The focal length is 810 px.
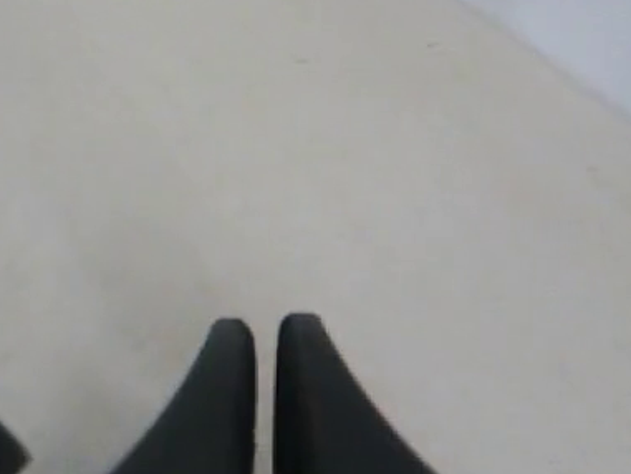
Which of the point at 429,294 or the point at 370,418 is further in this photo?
the point at 429,294

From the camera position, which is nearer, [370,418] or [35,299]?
[370,418]

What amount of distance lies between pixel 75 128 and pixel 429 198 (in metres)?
0.235

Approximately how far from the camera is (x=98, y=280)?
45.1cm

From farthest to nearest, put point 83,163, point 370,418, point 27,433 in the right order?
1. point 83,163
2. point 27,433
3. point 370,418

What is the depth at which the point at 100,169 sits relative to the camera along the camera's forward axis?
50.5 centimetres

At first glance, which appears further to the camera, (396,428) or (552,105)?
(552,105)

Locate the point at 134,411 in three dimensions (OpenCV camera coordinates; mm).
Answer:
(-88, 84, 403)

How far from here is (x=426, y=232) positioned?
481 mm

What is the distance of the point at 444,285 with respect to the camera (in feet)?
1.502

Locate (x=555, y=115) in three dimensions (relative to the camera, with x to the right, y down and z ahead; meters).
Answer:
(0.159, -0.081, 0.548)

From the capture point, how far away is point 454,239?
1.572 ft

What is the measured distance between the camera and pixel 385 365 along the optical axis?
1.396 feet

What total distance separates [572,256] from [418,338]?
0.107 m

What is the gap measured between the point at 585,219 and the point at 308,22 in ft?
0.823

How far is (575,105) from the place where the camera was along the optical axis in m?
0.555

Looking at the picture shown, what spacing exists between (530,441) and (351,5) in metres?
0.357

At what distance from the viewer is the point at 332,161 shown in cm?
51.5

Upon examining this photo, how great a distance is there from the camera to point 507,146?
20.79 inches

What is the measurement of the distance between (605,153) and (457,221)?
11.5 cm

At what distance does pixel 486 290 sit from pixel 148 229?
0.194 metres

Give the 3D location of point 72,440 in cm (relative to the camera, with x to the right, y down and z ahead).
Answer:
(-11.5, 9.5, 39.3)

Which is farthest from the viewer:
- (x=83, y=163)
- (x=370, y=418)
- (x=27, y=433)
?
(x=83, y=163)
